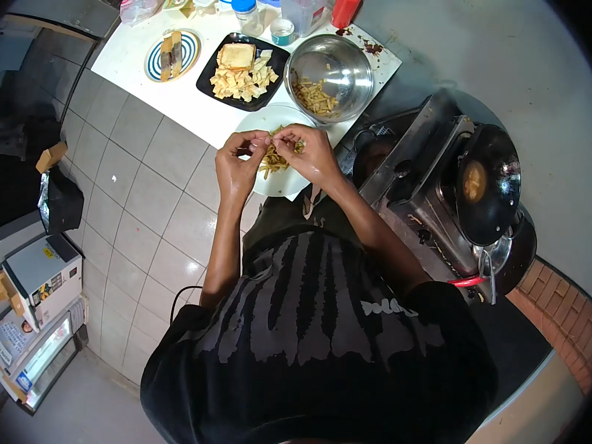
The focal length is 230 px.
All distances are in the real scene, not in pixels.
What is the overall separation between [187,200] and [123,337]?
1.930 m

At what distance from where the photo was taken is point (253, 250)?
1.826ft

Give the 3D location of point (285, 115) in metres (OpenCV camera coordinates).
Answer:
(-0.025, -0.294, 0.580)

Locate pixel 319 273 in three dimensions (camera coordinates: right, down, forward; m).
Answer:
(0.035, 0.076, 0.328)

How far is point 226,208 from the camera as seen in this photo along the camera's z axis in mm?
364

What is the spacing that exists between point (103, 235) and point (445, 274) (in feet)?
7.638

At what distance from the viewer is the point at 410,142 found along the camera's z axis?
61.4cm

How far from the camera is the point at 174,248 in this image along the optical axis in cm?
147.1

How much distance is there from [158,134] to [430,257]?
64.94 inches

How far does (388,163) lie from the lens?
62.6 cm

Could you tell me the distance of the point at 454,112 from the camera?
53.1 cm

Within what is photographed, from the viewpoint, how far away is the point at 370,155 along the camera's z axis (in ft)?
3.896

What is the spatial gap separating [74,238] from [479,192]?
2.804 m

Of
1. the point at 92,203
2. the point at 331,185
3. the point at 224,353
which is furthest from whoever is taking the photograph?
the point at 92,203

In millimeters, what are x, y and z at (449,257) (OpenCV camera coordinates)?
(509, 111, 622)

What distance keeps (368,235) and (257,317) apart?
23.0cm

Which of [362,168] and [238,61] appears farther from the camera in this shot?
[362,168]

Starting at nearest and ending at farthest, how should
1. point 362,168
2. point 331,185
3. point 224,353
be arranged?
point 224,353 → point 331,185 → point 362,168

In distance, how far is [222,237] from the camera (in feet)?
1.235

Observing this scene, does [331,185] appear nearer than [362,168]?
Yes

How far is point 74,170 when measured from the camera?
122.6 cm

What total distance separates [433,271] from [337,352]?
2.366 feet

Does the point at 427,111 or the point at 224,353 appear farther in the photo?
the point at 427,111
